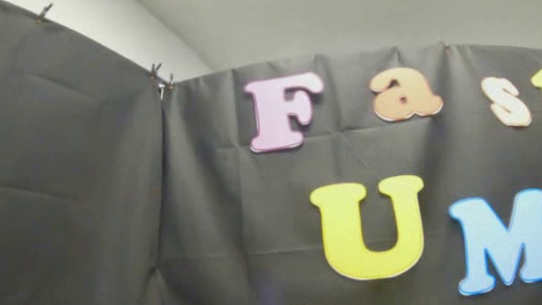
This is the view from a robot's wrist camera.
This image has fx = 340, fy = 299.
Q1. camera distance: pixel (458, 224) less than pixel (36, 284)?
A) No
B) Yes
A1. A) No

Q2. camera distance: pixel (176, 184) less than pixel (293, 227)?
A) No
B) Yes
A2. A) No

Q3. camera distance: pixel (73, 268) less than pixel (135, 151)?
A) No
B) Yes
A3. B) Yes

Q4. What's the distance from my viewpoint to pixel (334, 68)?
A) 326 millimetres
B) 1290 millimetres
C) 648 millimetres
D) 163 millimetres
A4. B) 1290 millimetres

Q5. Any idea how far pixel (135, 151) is from pixel (334, 68)?
A) 97 millimetres
B) 863 millimetres
C) 416 millimetres
D) 201 millimetres
A5. B) 863 millimetres

Q6. Checking: how far is pixel (293, 227) from pixel (73, 268)?
A) 673 millimetres
B) 1068 millimetres
C) 424 millimetres
A6. A) 673 millimetres

